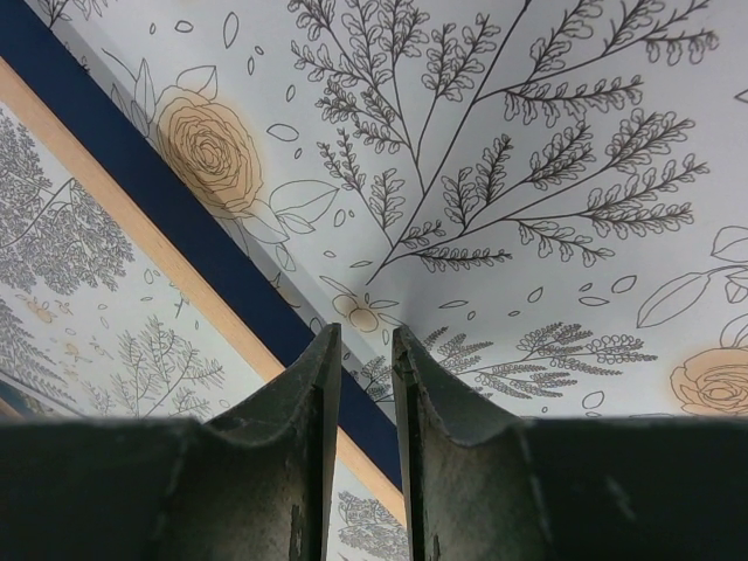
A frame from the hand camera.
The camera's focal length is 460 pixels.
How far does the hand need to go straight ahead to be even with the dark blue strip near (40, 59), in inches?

2.3 inches

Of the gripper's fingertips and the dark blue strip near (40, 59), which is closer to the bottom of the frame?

the gripper's fingertips

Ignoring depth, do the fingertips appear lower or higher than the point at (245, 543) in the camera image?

higher

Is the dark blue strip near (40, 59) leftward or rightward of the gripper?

left

